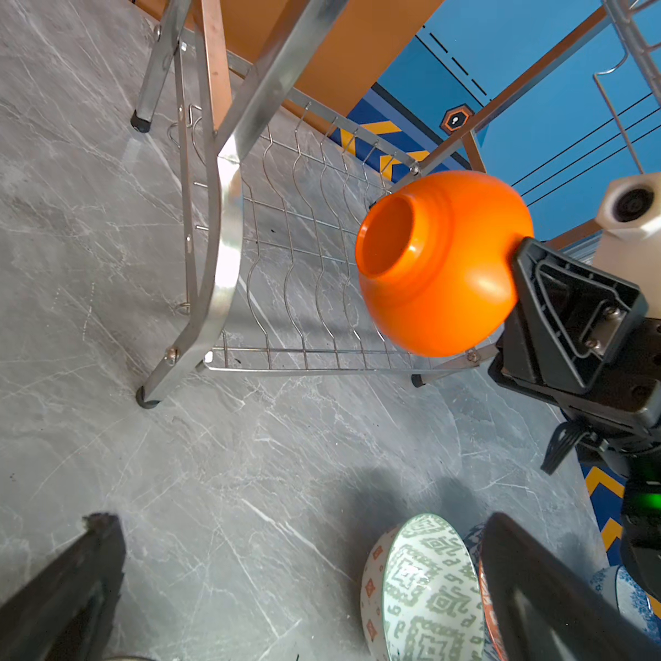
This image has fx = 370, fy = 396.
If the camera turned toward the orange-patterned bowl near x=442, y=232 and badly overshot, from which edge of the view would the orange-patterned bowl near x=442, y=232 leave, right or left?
left
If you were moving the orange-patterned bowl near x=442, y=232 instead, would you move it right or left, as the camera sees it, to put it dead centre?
left
